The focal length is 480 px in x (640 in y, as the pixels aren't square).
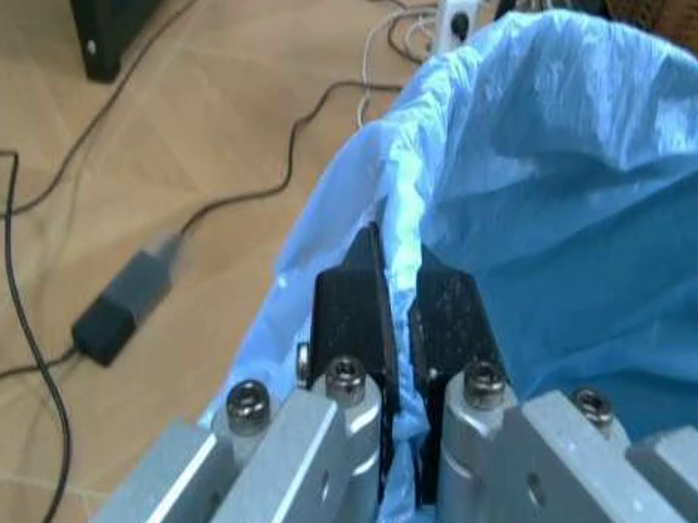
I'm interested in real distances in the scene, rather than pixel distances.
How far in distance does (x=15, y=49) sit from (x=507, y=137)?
1.188m

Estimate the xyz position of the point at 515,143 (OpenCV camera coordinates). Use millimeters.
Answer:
(59, -31, 170)

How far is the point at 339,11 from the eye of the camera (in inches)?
49.47

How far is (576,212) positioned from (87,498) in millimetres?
531

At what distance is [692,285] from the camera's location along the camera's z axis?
192mm

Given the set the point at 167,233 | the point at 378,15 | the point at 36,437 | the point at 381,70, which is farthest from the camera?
the point at 378,15

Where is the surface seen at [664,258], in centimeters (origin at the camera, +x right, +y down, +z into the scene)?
(12.8, -0.1, 19.4)

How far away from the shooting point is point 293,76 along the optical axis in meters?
1.041

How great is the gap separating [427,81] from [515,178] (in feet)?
0.196

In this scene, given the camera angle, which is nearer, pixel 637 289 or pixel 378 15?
pixel 637 289

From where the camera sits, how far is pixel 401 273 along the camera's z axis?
0.097 metres

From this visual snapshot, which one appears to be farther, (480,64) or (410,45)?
(410,45)

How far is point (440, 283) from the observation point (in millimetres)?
99

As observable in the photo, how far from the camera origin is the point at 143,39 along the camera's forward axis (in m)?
1.087

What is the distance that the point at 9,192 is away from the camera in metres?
0.709

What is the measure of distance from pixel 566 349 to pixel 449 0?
2.835ft

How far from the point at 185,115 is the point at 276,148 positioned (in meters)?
0.193

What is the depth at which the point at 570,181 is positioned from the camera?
182 mm

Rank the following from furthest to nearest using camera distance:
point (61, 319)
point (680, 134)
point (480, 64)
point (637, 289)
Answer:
1. point (61, 319)
2. point (637, 289)
3. point (680, 134)
4. point (480, 64)

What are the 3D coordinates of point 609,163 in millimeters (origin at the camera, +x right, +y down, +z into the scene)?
(95, -27, 174)

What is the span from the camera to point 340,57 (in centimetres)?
111.2

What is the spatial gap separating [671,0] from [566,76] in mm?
866
